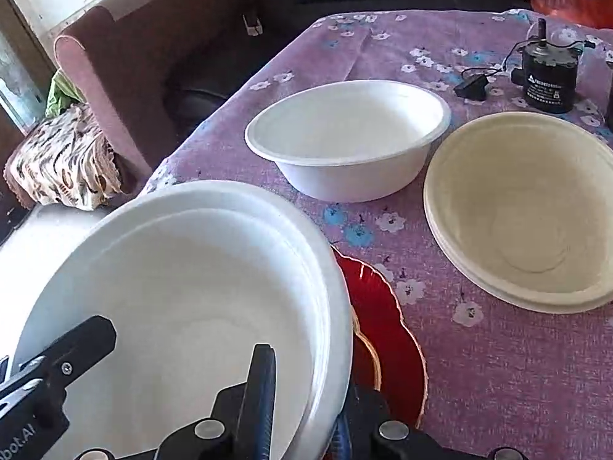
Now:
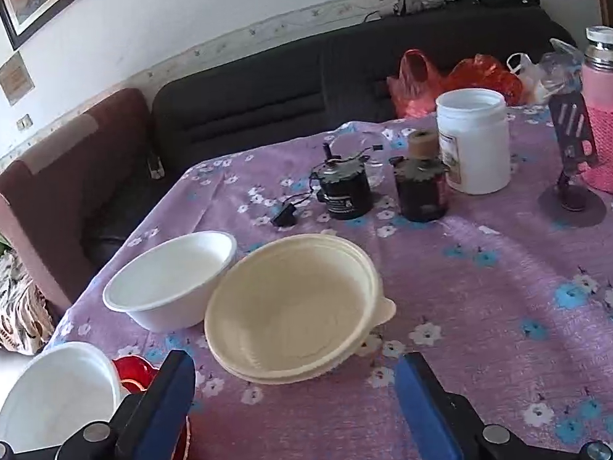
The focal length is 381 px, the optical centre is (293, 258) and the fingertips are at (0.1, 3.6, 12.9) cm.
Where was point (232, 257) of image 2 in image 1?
[450, 118]
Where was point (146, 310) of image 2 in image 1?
[316, 167]
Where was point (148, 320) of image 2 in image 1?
[311, 181]
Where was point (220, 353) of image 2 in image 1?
[453, 244]
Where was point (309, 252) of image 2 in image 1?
[551, 138]
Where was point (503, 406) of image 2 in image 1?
out of view
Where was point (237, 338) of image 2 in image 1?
[455, 227]
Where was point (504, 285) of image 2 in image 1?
out of view
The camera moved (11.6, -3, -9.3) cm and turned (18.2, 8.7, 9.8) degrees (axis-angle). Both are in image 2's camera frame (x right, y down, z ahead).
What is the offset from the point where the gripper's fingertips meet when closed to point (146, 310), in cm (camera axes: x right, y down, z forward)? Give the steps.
Match in image 1: (316, 167)
Lens distortion: too large to triangulate
Depth ≈ 32.2 cm
Right of the camera ≈ -13.2 cm
Down from the camera ≈ 4.7 cm
Offset = (right, down, depth) - fingertips = (-13.2, 4.7, 32.2) - (0.1, 3.6, 12.9) = (-13.3, 1.1, 19.3) cm
Would closing now pinch that exact spot? no
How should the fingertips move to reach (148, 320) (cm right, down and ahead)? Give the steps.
Match in image 1: (311, 181)
Lens distortion: too large to triangulate
Depth ≈ 34.1 cm
Right of the camera ≈ -13.8 cm
Down from the camera ≈ 6.0 cm
Offset = (right, down, depth) - fingertips = (-13.8, 6.0, 34.1) - (0.1, 3.6, 12.9) = (-13.9, 2.4, 21.2) cm
Would closing now pinch that exact spot? no
